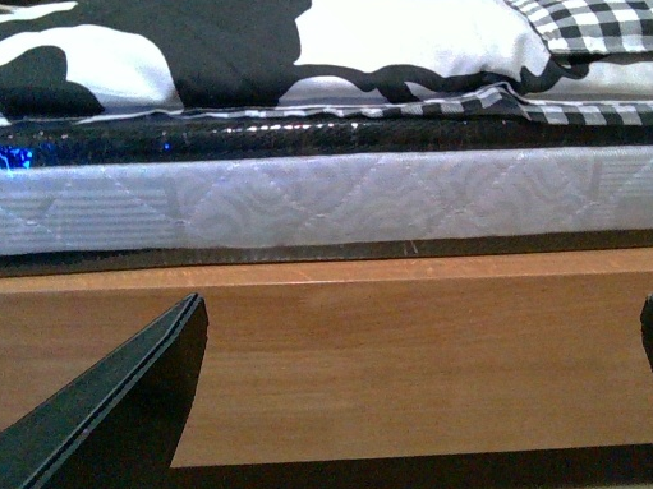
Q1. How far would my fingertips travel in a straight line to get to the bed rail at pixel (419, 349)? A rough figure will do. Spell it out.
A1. Two hundred twenty-six millimetres

